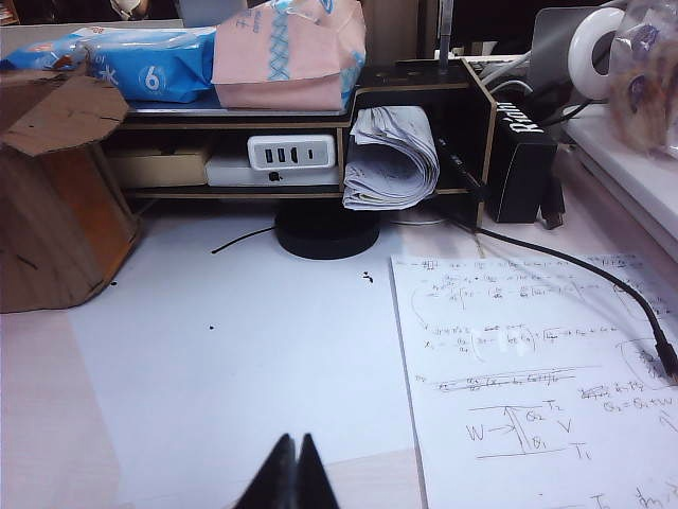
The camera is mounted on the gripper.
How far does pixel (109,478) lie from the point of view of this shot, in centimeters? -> The scene depth at pixel (109,478) is 25.0 centimeters.
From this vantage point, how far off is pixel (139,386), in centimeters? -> From where the picture was taken, pixel (139,386) is about 30.4 centimeters away.
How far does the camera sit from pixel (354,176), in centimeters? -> The distance between the lens and pixel (354,176) is 41.0 centimeters.
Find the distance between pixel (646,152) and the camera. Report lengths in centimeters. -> The image puts pixel (646,152) at a depth of 45.0 centimeters.
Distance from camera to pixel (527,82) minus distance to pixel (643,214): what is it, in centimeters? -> The depth gap between pixel (643,214) and the farther pixel (527,82) is 19.8 centimeters.
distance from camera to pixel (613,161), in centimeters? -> The distance from the camera to pixel (613,161) is 45.1 centimeters.
